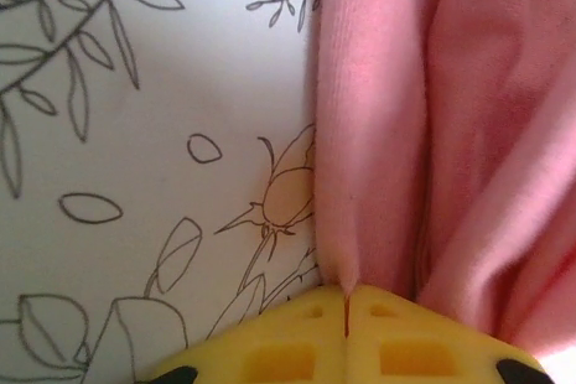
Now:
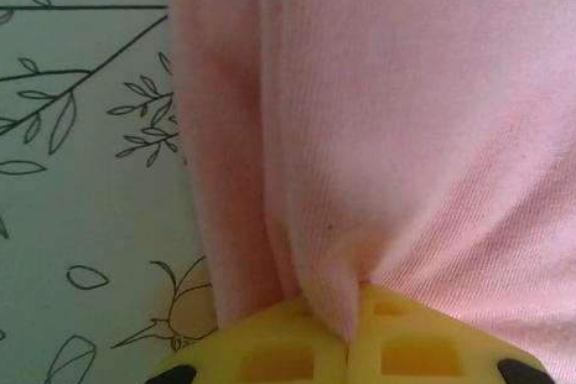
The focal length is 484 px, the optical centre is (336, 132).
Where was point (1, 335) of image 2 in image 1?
[119, 212]
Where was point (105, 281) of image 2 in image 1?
[219, 156]
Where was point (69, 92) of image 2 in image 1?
out of view
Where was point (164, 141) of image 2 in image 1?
[286, 1]
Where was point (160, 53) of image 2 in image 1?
out of view
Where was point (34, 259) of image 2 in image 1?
[160, 120]
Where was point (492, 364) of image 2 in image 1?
on the gripper
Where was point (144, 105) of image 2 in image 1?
out of view
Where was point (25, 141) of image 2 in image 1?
out of view
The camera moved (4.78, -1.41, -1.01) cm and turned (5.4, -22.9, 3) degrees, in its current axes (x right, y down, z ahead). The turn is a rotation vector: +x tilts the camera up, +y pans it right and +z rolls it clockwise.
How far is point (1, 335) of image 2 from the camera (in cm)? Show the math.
In image 1: (119, 212)
Lens distortion: small
Corrected for the turn = (119, 212) rotated by (-5.4, 22.9, -3) degrees = (329, 257)
Parallax in x = 329 - 1 = 328 px
Pixels from centre = 329 - 336 = -7 px
Depth = (focal length * move right - pixels from centre * move ahead) / parallax = (484 * 4.78 - (-7) * (-1.01)) / 328 = (2313.52 - 7.07) / 328 = 2306.45 / 328 = 7.0 cm
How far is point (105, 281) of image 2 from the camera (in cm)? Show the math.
In image 1: (219, 156)
Lens distortion: small
Corrected for the turn = (219, 156) rotated by (-5.4, 22.9, -3) degrees = (418, 203)
Parallax in x = 418 - 105 = 313 px
Pixels from centre = 418 - 336 = 82 px
Depth = (focal length * move right - pixels from centre * move ahead) / parallax = (484 * 4.78 - 82 * (-1.01)) / 313 = (2313.52 - (-82.82)) / 313 = 2396.34 / 313 = 7.7 cm
